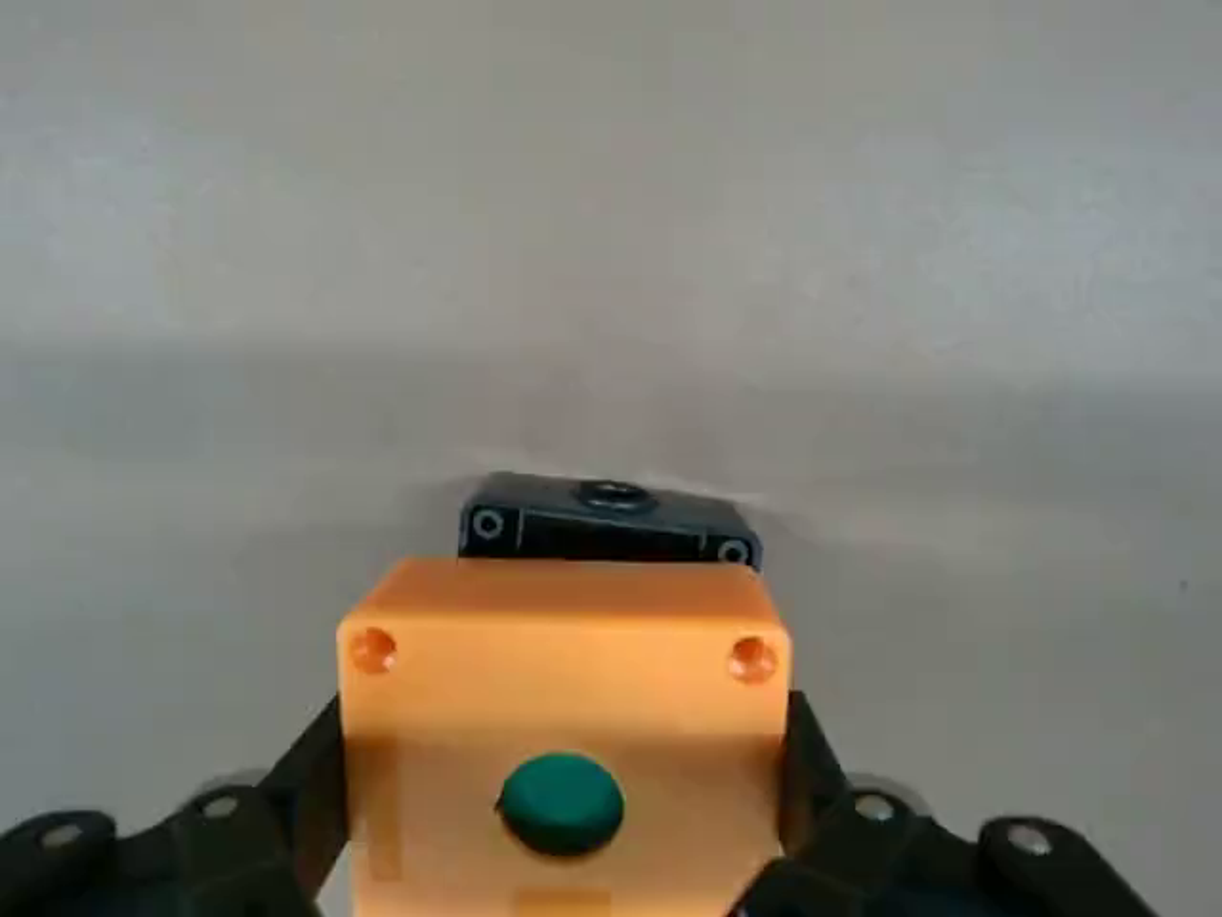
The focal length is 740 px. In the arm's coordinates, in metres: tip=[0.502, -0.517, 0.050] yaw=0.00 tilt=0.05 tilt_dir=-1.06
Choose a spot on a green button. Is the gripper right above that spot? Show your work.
Green button: pixel (562, 803)
Going straight down, the gripper lands at: (575, 709)
Gap right in the picture: about -0.001 m
Gap up in the picture: about -0.003 m
Picture right, in the arm's axes = (cos(yaw), sin(yaw)) = (cos(0.00), sin(0.00)) = (1.000, 0.000)
Picture up, in the arm's axes = (-sin(yaw), cos(yaw)) = (0.000, 1.000)
Move = gap right * picture right + gap up * picture up = -0.001 * (1.000, 0.000) + (-0.003) * (0.000, 1.000) = (-0.001, -0.003) m
Target = tip + move = (0.502, -0.517) + (-0.001, -0.003) = (0.501, -0.520) m
Length of the move = sqrt((-0.001)^2 + (-0.003)^2) = 0.003 m
Lined up (within 0.02 m)? 0.003 < 0.02, so yes
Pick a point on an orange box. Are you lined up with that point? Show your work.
Orange box: pixel (482, 667)
Going straight down, the gripper lands at: (575, 709)
Gap right in the picture: about -0.014 m
Gap up in the picture: about 0.022 m
Picture right, in the arm's axes = (cos(yaw), sin(yaw)) = (cos(0.00), sin(0.00)) = (1.000, 0.000)
Picture up, in the arm's axes = (-sin(yaw), cos(yaw)) = (0.000, 1.000)
Move = gap right * picture right + gap up * picture up = -0.014 * (1.000, 0.000) + 0.022 * (0.000, 1.000) = (-0.014, 0.022) m
Target = tip + move = (0.502, -0.517) + (-0.014, 0.022) = (0.488, -0.495) m
Length of the move = sqrt((-0.014)^2 + 0.022^2) = 0.026 m
Lined up (within 0.02 m)? 0.026 >= 0.02, so no
